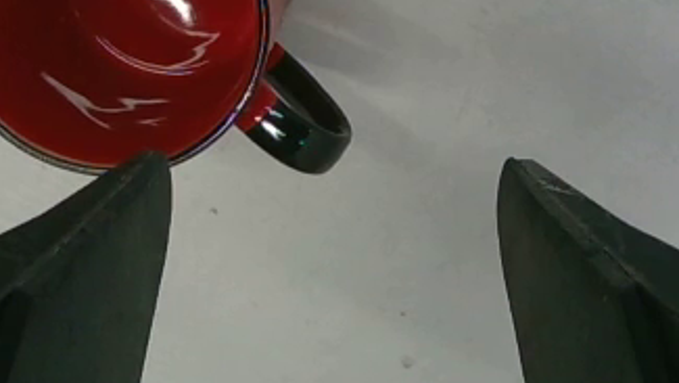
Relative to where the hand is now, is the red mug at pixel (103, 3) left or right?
For the red mug at pixel (103, 3), it's left.
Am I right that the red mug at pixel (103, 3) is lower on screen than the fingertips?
No.
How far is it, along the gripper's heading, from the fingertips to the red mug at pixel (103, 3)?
I'd say 12.5 centimeters.
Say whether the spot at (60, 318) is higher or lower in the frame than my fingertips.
The spot at (60, 318) is lower in the frame.
